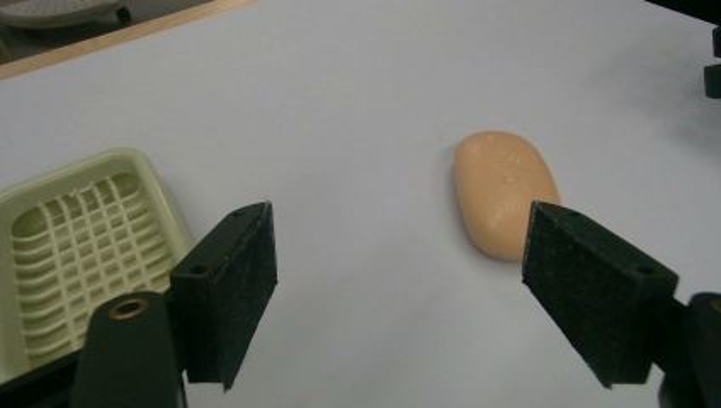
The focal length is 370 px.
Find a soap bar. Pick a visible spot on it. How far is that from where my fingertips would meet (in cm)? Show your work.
Where the fingertips would meet: pixel (392, 228), depth ≈ 11.4 cm
Soap bar: pixel (502, 174), depth ≈ 21.1 cm
Ahead = object depth - fingertip depth = 21.1 - 11.4 = 9.7 cm
Right of the fingertips ≈ 7.1 cm
Down from the fingertips ≈ -2.5 cm
Total distance = √(ahead² + right² + down²) = √(9.7² + 7.1² + (-2.5)²) = 12.3 cm
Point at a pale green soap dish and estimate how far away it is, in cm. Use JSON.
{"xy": [96, 242], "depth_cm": 19.3}
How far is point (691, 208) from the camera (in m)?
0.227
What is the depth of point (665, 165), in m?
0.249
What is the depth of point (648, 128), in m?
0.271
